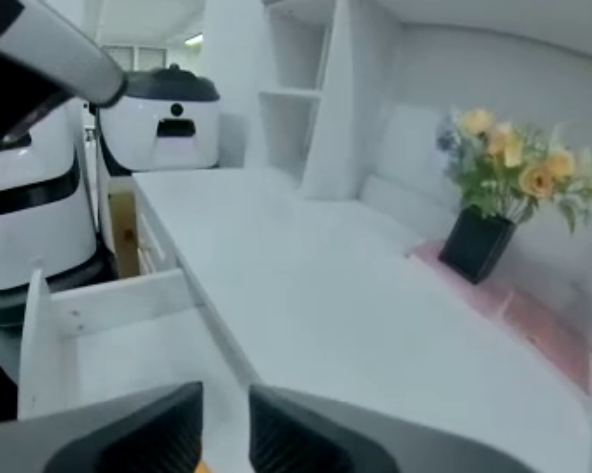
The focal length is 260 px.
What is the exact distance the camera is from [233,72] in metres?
1.244

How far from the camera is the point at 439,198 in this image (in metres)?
0.661

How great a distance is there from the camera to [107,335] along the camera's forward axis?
316mm

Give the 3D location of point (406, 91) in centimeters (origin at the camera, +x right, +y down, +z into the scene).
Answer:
(30.8, -38.7, 67.7)

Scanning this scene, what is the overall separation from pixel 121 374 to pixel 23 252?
3.043ft

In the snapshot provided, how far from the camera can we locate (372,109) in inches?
27.17

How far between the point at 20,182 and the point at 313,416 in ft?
3.800

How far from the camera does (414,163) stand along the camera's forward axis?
2.300 ft

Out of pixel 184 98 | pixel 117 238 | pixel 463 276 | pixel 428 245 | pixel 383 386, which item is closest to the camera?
pixel 383 386

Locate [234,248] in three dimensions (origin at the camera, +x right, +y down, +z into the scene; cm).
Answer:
(-9.6, 1.9, 40.8)

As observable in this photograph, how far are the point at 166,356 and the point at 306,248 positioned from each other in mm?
289

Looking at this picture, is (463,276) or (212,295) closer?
(212,295)

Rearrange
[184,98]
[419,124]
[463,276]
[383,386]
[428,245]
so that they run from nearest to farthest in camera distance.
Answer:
[383,386] → [463,276] → [428,245] → [419,124] → [184,98]

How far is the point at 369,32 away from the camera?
1.849 ft

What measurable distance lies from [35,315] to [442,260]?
26.15 inches

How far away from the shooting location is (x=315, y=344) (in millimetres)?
277

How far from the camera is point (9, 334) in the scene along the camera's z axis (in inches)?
27.32

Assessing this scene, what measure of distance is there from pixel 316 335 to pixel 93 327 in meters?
0.333

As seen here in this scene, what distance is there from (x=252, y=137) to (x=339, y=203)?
0.360 m

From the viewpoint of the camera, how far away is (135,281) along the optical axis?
34.2cm

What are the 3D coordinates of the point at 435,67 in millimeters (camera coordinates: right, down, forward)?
(365, -421, 602)

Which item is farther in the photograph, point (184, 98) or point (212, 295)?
point (184, 98)
